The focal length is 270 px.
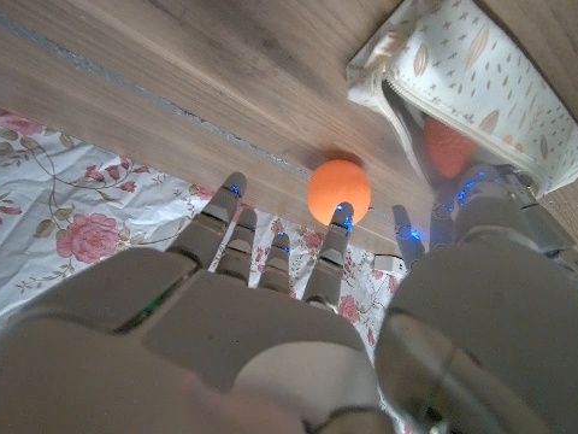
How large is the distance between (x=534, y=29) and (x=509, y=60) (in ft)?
0.07

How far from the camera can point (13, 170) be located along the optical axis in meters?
0.42

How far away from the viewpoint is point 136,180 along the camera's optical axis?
0.50 metres

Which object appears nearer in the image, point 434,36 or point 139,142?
point 434,36

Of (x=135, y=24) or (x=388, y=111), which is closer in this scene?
(x=388, y=111)

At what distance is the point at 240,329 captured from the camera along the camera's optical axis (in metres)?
0.06

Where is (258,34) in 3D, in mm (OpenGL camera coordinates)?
(-19, 109, -180)

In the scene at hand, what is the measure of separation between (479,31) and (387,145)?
0.14 metres

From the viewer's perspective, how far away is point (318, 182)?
0.30 metres

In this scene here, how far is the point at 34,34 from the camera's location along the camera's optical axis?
0.24m

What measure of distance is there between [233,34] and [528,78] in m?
0.18

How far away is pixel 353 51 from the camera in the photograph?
0.17 meters

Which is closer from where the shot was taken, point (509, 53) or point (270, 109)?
point (509, 53)

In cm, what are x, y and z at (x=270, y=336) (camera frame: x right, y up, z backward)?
(-0.4, -2.5, -6.1)

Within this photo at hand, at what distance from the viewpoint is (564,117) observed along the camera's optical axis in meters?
0.17

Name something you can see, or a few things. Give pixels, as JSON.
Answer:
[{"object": "red ball", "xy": [448, 144]}]

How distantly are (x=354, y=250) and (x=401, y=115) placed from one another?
64.2 centimetres

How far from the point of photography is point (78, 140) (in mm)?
464
